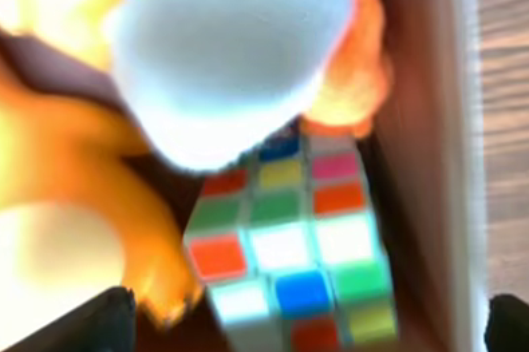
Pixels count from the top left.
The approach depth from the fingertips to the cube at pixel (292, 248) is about 3.4 centimetres.
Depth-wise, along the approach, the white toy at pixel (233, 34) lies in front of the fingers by 3.6 centimetres.
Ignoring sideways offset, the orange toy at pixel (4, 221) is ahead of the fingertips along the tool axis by 2.6 centimetres.
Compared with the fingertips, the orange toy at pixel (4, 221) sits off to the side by 8.3 centimetres to the left.
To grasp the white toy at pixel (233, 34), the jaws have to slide left.
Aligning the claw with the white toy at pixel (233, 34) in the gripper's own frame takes 1.8 centimetres to the left and 5.2 centimetres up.
